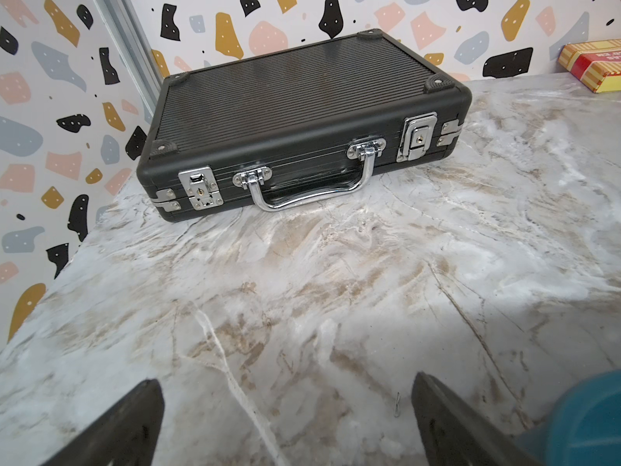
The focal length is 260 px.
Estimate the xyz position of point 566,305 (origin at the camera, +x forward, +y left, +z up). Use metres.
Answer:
(0.179, -0.161, -0.043)

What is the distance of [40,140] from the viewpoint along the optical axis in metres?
0.263

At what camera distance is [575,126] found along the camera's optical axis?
0.965 ft

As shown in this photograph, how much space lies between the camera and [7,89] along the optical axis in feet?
0.774

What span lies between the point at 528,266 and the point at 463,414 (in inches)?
6.64

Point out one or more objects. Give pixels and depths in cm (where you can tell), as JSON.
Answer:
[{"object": "small red-and-yellow carton", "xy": [617, 65]}, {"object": "black briefcase", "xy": [302, 113], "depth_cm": 23.6}]

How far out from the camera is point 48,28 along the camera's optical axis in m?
0.277

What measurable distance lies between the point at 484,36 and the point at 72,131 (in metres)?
0.553

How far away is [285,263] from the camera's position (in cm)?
21.4

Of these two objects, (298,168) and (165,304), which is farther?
(298,168)

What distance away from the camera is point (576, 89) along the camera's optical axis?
0.342 meters

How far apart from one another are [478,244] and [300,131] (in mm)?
163

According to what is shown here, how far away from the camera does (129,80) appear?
39.4 centimetres

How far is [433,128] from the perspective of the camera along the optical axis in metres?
0.242

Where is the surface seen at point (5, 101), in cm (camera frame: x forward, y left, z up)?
(23.4, 30.1, 12.2)

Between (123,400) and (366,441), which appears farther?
(366,441)

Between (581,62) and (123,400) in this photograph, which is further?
(581,62)

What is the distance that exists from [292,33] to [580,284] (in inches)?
16.31
